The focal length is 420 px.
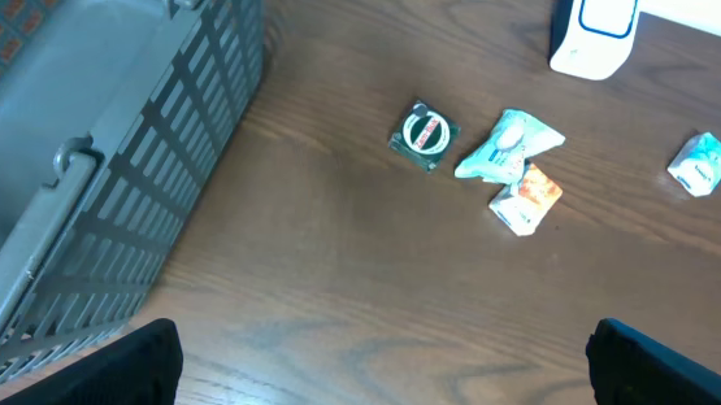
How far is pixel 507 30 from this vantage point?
56.5 centimetres

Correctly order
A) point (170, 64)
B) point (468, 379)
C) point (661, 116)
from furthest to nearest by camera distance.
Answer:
point (661, 116), point (468, 379), point (170, 64)

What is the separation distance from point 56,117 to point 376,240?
367 millimetres

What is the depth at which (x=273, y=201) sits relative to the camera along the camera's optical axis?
0.479 m

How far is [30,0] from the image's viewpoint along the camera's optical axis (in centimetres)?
44.1

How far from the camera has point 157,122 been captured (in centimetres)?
26.2

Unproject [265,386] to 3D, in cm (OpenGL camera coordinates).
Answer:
(-9.6, -18.6, -43.4)

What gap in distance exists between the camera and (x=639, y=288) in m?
0.495

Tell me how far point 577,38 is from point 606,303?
32.3 cm

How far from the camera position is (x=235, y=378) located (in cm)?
43.3

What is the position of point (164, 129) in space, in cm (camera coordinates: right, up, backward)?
(-12.7, 4.8, -27.8)

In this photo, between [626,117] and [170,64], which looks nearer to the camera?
[170,64]

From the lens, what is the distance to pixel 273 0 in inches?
21.22

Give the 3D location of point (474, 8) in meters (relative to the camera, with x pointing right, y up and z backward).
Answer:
(0.158, 0.268, -0.568)

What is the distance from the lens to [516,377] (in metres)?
0.459

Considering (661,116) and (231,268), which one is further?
(661,116)

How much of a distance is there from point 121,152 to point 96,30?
0.363 m

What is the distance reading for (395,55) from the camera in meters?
0.538

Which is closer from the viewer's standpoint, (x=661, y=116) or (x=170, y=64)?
(x=170, y=64)

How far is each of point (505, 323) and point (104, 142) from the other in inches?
16.75

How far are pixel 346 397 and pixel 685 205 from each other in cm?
49.0

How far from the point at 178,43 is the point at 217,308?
30.0 cm

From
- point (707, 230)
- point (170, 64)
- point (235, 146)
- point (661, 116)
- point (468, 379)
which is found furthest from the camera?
point (661, 116)
